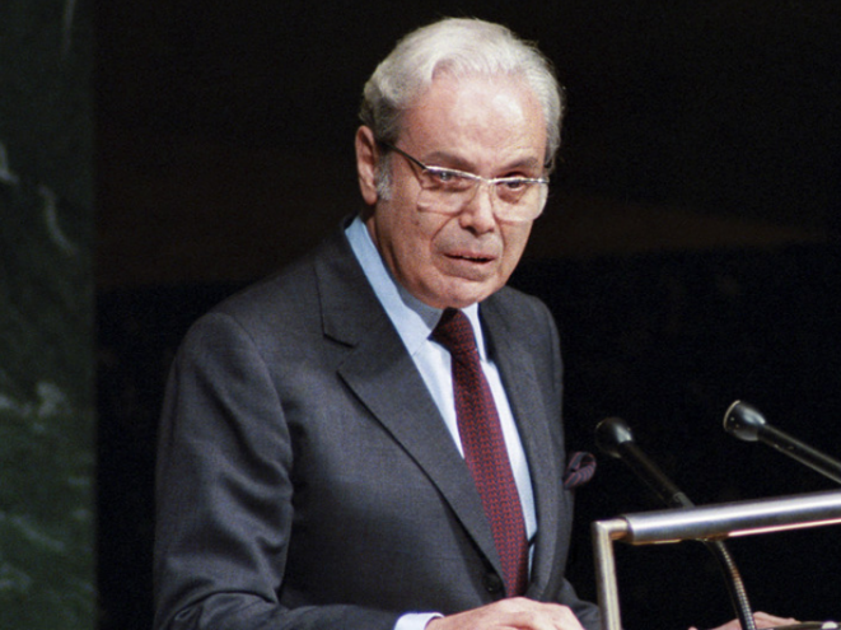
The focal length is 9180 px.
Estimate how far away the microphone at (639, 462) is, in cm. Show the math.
Edges: (599, 421), (687, 508)
Physical span parallel to the image plane ~ 10.6 cm
Apparent span = sqrt((687 - 599)**2 + (508 - 421)**2) = 124 px
Distance = focal length * physical span / apparent span = 9180 * 10.6 / 124 = 784.7 cm
